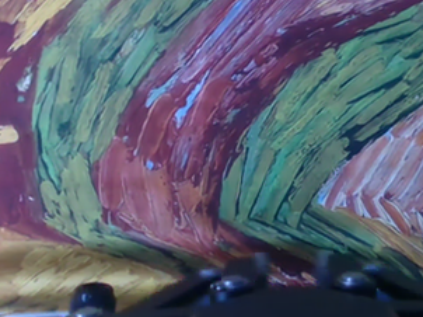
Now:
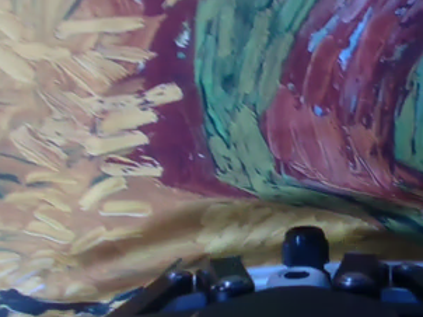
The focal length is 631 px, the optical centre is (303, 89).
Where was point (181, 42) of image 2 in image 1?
[22, 86]
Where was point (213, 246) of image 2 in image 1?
[27, 288]
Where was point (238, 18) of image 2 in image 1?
[81, 69]
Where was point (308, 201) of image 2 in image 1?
[128, 253]
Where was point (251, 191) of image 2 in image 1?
[76, 238]
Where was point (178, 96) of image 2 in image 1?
[14, 138]
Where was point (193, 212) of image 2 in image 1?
[16, 253]
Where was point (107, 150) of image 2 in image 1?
out of view
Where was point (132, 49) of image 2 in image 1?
out of view
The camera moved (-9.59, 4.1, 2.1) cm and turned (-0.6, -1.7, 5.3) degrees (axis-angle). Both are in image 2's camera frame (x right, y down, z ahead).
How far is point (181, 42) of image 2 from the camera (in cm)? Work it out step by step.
In image 1: (22, 86)
Lens distortion: small
With the camera's turn undone = (22, 86) rotated by (0.6, 1.7, -5.3) degrees = (45, 104)
Parallax in x = 45 - 181 = -136 px
Pixels from centre = 45 - 303 = -258 px
Depth = (focal length * move right - pixels from centre * move ahead) / parallax = (631 * (-9.59) - (-258) * 2.1) / (-136) = (-6051.29 - (-541.8)) / (-136) = -5509.49 / (-136) = 40.5 cm
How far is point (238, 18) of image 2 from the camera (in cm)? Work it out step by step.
In image 1: (81, 69)
Lens distortion: small
With the camera's turn undone = (81, 69) rotated by (0.6, 1.7, -5.3) degrees = (101, 82)
Parallax in x = 101 - 238 = -137 px
Pixels from centre = 101 - 303 = -202 px
Depth = (focal length * move right - pixels from centre * move ahead) / parallax = (631 * (-9.59) - (-202) * 2.1) / (-137) = (-6051.29 - (-424.2)) / (-137) = -5627.09 / (-137) = 41.1 cm
